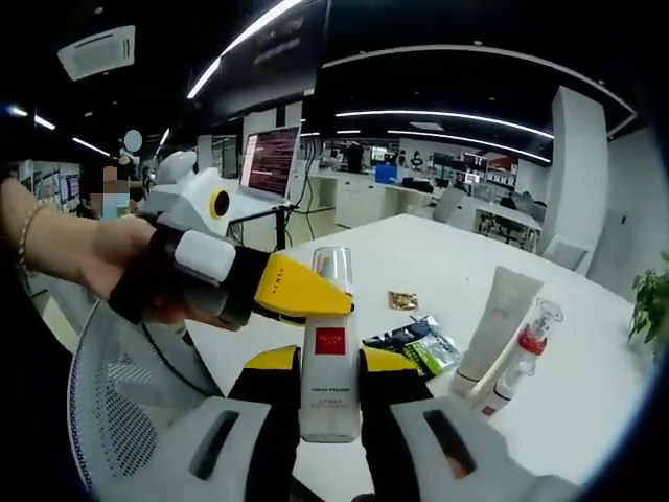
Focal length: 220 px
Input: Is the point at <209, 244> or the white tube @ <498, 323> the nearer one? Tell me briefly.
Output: Going with the point at <209, 244>.
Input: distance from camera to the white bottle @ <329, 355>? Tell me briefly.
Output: Roughly 3.9in.
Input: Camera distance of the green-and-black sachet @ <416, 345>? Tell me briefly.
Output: Depth: 12.7in.
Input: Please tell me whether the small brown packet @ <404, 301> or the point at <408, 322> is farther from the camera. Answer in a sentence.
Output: The farther one is the small brown packet @ <404, 301>.
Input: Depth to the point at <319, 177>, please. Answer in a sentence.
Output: It's roughly 133.8in from the lens.
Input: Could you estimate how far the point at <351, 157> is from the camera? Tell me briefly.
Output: Close to 174.9in.
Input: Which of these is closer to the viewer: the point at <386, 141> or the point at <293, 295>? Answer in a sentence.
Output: I'd say the point at <293, 295>.
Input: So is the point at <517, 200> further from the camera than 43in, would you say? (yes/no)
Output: yes
